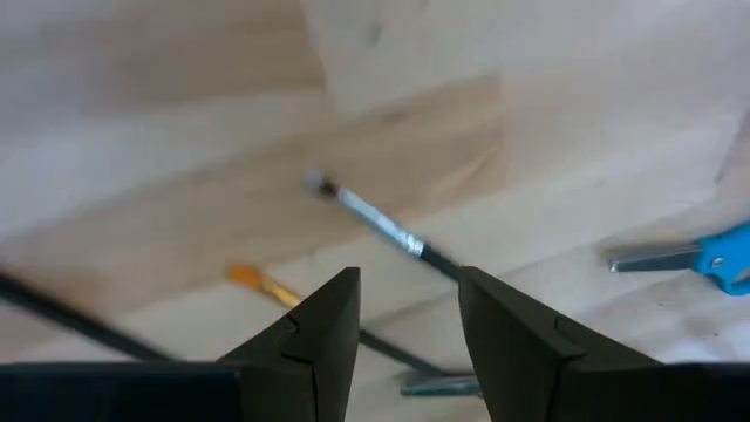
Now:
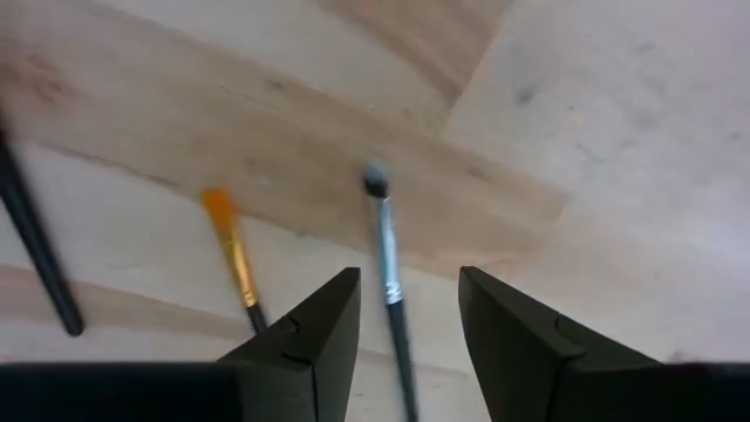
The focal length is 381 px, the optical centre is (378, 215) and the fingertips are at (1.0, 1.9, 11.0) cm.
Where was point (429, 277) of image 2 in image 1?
[434, 216]
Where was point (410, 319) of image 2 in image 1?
[449, 254]
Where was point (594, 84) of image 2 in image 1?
out of view
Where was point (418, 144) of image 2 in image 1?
[330, 134]
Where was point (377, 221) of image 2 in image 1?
[351, 210]
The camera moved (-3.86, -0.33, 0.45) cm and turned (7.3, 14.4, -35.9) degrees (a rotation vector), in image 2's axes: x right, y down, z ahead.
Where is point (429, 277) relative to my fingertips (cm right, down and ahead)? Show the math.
In image 1: (434, 216)
Lens distortion: small
Corrected for the turn = (434, 216) rotated by (-7.3, -14.4, 35.9) degrees = (318, 266)
Parallax in x = 318 − 429 = -111 px
Pixels from centre = 318 − 378 = -60 px
Depth = (focal length × move right − pixels from centre × move ahead) ÷ parallax = (381 × (-3.86) − (-60) × 0.45) ÷ (-111) = (-1470.66 − (-27)) ÷ (-111) = -1443.66 ÷ (-111) = 13.0 cm
Right of the camera = (x − centre x) × depth ÷ focal length = (429 − 378) × 13.0 ÷ 381 = 1.7 cm
Down from the camera = (y − centre y) × depth ÷ focal length = (277 − 215) × 13.0 ÷ 381 = 2.1 cm
From the fingertips = (right, down, depth) − fingertips = (1.7, 2.1, 13.0) − (1.0, 1.9, 11.0) = (0.7, 0.2, 2.0) cm
Is that point where the fingertips would close? no
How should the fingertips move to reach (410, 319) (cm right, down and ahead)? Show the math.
In image 1: (449, 254)
Lens distortion: small
Corrected for the turn = (449, 254) rotated by (-7.3, -14.4, 35.9) degrees = (307, 306)
Parallax in x = 307 − 410 = -103 px
Pixels from centre = 307 − 378 = -71 px
Depth = (focal length × move right − pixels from centre × move ahead) ÷ parallax = (381 × (-3.86) − (-71) × 0.45) ÷ (-103) = (-1470.66 − (-31.95)) ÷ (-103) = -1438.71 ÷ (-103) = 14.0 cm
Right of the camera = (x − centre x) × depth ÷ focal length = (410 − 378) × 14.0 ÷ 381 = 1.2 cm
Down from the camera = (y − centre y) × depth ÷ focal length = (319 − 215) × 14.0 ÷ 381 = 3.8 cm
From the fingertips = (right, down, depth) − fingertips = (1.2, 3.8, 14.0) − (1.0, 1.9, 11.0) = (0.2, 1.9, 3.0) cm
Is that point where the fingertips would close? no
